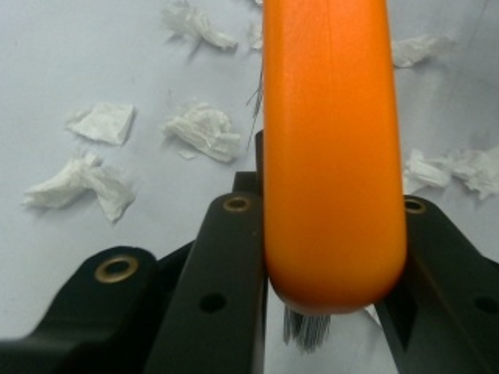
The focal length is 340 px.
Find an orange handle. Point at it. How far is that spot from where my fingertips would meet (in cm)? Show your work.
Where the fingertips would meet: at (297, 172), depth ≈ 10.8 cm
Orange handle: at (334, 198), depth ≈ 6.8 cm
Forward = object depth - fingertip depth = 6.8 - 10.8 = -4.0 cm
Right of the fingertips ≈ 0.6 cm
Down from the fingertips ≈ 0.7 cm
Total distance = sqrt(forward^2 + right^2 + down^2) = sqrt((-4.0)^2 + 0.6^2 + 0.7^2) = 4.1 cm
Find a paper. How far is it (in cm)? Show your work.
Location: (102, 123)
Edges: (67, 120), (130, 125)
Size in the image = sqrt((130 - 67)^2 + (125 - 120)^2) = 63 px
Physical size ≈ 4.2 cm
Depth = focal length * physical size / size in the image = 340 * 4.2 / 63 = 22.7 cm
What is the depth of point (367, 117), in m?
0.072
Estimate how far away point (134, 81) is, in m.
0.237
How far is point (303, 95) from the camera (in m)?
0.072
